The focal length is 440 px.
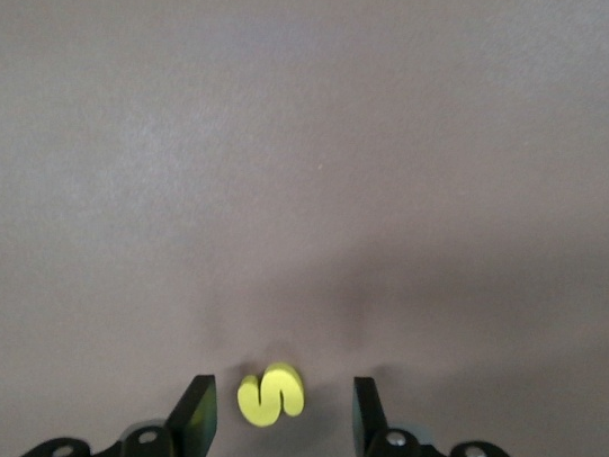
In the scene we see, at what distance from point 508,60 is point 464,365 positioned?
0.396ft

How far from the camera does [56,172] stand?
17.5 cm

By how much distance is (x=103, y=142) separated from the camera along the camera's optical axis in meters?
0.174

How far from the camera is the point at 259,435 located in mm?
174

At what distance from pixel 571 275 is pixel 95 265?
7.46 inches

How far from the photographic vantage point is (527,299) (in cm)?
16.9

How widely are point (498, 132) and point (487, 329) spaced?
0.255 ft

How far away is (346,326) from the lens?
172 millimetres

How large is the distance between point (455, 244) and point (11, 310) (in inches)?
7.09

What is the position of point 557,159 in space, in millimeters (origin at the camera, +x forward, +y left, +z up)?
(167, -99, 27)

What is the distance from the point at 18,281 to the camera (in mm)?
177

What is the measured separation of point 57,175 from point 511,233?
181 mm

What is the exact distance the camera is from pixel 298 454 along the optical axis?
17.3 cm

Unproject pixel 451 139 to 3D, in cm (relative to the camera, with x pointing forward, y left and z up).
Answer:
(16.9, -5.8, 3.5)

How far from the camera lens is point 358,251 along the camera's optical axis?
0.171 metres

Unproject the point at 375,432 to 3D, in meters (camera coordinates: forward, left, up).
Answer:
(0.117, -0.020, -0.056)

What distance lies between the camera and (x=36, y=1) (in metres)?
0.175
